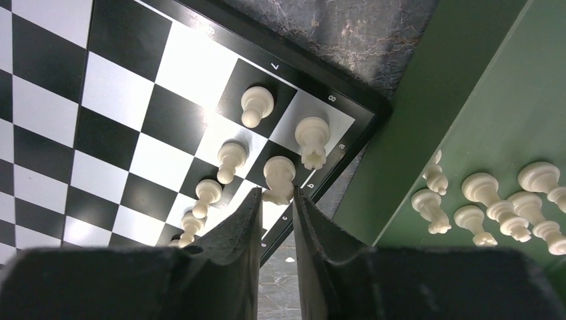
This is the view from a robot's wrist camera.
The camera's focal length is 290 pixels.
(1) Which side of the board at (128, 73) would you tap to send it toward the middle of the picture, right or left?
Solution: left
(2) In an unaltered print of this photo, which half, right or left, should you tell a friend to check for the cream-white pawn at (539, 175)?
Solution: right
(3) Suppose the robot wants the cream-white pawn dead centre in its view. Should it rotate the camera left or right?
Solution: right
